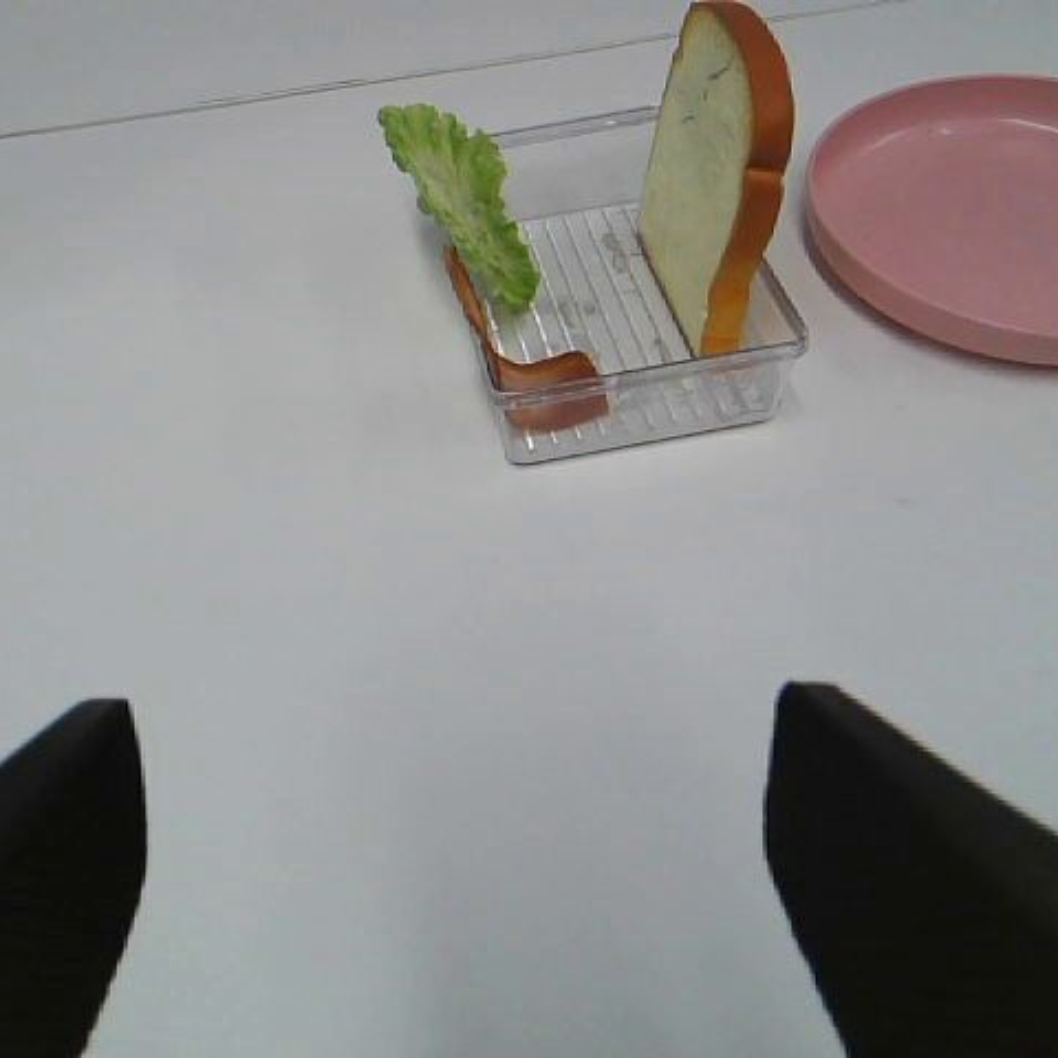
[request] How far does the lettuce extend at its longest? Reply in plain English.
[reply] About 0.112 m.
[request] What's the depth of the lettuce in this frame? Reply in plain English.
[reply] 0.531 m, roughly.
